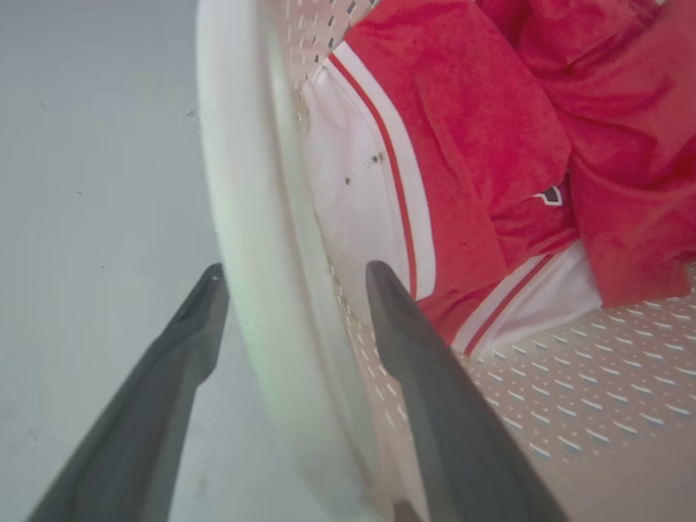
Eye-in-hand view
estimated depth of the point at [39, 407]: 23.2 centimeters.
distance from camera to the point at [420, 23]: 19.2 centimeters.
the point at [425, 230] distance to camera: 21.1 centimeters.
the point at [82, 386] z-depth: 23.2 centimeters.
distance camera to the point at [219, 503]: 22.6 centimeters.
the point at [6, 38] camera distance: 19.6 centimeters.
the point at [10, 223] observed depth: 21.4 centimeters.
